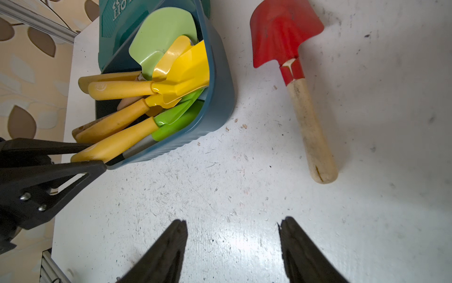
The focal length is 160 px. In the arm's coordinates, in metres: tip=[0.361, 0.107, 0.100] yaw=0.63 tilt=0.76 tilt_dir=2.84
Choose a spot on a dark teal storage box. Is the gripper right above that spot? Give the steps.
Dark teal storage box: at (217, 109)
Where the gripper would land: (271, 197)
Offset right in the picture ≈ -0.042 m
Offset up in the picture ≈ 0.086 m
Picture right, in the arm's axes = (cos(yaw), sin(yaw)) = (cos(0.63), sin(0.63)) = (0.808, 0.589)
Picture up, in the arm's axes = (-sin(yaw), cos(yaw)) = (-0.589, 0.808)
Move = offset right × picture right + offset up × picture up = -0.042 × (0.808, 0.589) + 0.086 × (-0.589, 0.808) = (-0.085, 0.045) m
Goal = tip + move = (0.361, 0.107) + (-0.085, 0.045) = (0.276, 0.152) m
Distance to move = √((-0.085)² + 0.045²) = 0.096 m
Lined up (within 0.02 m)? 0.096 ≥ 0.02, so no
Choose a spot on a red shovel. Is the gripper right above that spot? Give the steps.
Red shovel: at (284, 22)
Where the gripper would land: (271, 197)
Offset right in the picture ≈ 0.025 m
Offset up in the picture ≈ 0.162 m
Picture right, in the arm's axes = (cos(yaw), sin(yaw)) = (cos(0.63), sin(0.63)) = (0.808, 0.589)
Picture up, in the arm's axes = (-sin(yaw), cos(yaw)) = (-0.589, 0.808)
Move = offset right × picture right + offset up × picture up = 0.025 × (0.808, 0.589) + 0.162 × (-0.589, 0.808) = (-0.075, 0.146) m
Goal = tip + move = (0.361, 0.107) + (-0.075, 0.146) = (0.286, 0.253) m
Distance to move = √((-0.075)² + 0.146²) = 0.164 m
Lined up (within 0.02 m)? 0.164 ≥ 0.02, so no
